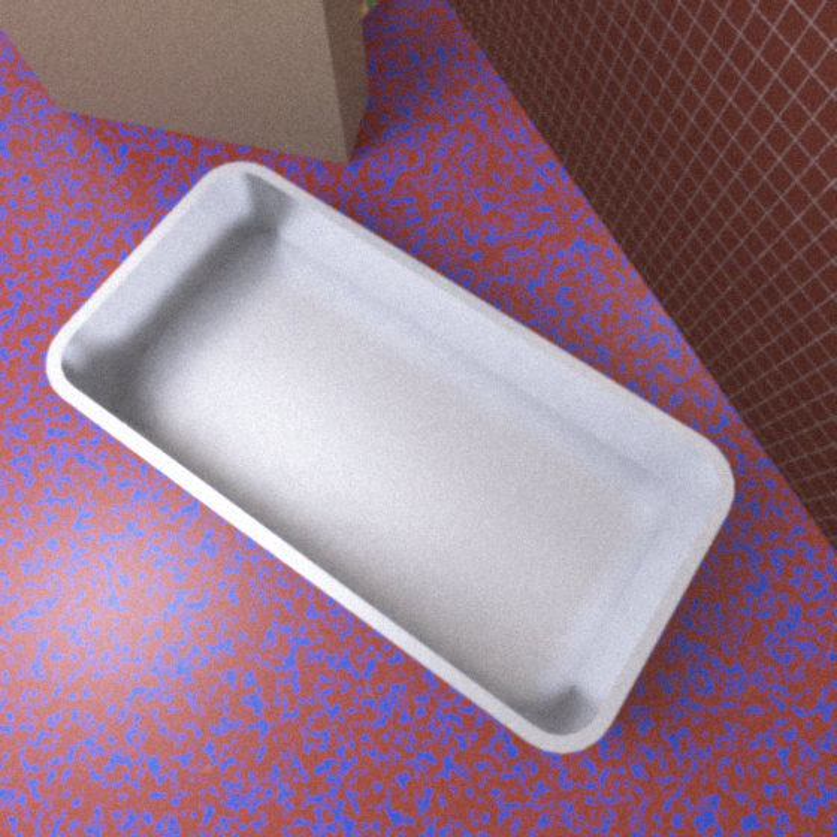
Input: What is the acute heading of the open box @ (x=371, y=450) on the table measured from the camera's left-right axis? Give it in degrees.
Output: About 35 deg
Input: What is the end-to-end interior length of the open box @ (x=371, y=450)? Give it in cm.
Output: About 25.6 centimeters
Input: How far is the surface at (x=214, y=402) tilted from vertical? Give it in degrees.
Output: About 90 deg
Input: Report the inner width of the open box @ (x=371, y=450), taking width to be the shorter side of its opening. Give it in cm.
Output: About 12.3 centimeters
